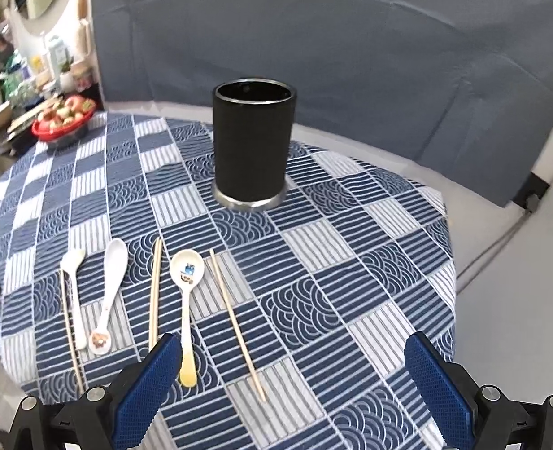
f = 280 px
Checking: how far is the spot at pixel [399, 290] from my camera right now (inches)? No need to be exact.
13 in.

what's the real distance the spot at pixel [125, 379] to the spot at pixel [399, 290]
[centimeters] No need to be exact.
33 cm.

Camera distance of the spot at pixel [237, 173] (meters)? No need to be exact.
0.36 m.

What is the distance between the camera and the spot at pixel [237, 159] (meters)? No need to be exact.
0.35 m.

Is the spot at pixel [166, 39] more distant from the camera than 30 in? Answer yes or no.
No.

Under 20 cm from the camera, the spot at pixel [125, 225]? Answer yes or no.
No.

